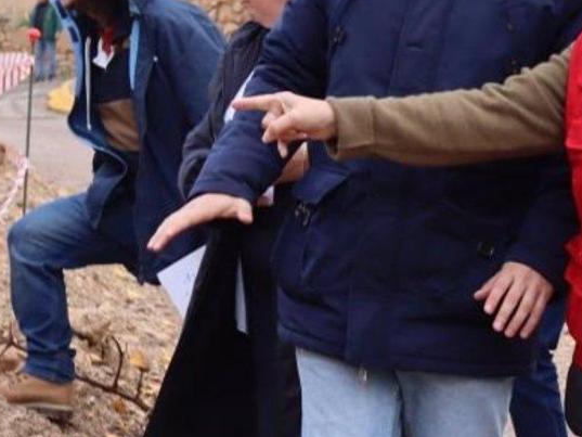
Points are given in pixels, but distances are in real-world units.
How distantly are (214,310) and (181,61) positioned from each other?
4.01 feet

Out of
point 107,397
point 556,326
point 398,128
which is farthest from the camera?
point 107,397

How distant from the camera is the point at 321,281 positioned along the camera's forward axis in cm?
338

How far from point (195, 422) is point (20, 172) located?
5.54m

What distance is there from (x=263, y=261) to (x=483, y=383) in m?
0.73

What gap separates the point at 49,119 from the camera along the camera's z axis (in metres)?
19.6

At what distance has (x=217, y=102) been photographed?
13.7 ft

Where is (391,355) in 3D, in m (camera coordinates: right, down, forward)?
(0.20, 0.27, 3.29)

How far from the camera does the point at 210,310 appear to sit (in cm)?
394

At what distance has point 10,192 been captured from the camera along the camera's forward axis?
9.12 m

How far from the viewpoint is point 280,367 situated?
3883mm

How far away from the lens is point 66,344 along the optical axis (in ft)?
18.5

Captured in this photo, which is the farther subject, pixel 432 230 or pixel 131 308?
pixel 131 308

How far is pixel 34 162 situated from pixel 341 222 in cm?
963

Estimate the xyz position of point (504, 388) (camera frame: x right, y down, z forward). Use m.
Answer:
(0.44, 0.35, 3.45)

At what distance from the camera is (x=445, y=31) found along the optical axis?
3.32m

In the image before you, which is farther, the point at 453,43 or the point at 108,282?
the point at 108,282

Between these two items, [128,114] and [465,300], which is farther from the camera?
[128,114]

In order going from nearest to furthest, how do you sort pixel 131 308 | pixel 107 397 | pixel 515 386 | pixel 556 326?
1. pixel 556 326
2. pixel 515 386
3. pixel 107 397
4. pixel 131 308

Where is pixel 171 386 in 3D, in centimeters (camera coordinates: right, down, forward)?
(-28, 40, 401)

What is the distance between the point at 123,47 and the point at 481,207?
2208 millimetres

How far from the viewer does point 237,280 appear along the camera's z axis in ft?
12.9

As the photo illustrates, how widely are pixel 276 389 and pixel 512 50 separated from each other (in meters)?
1.08
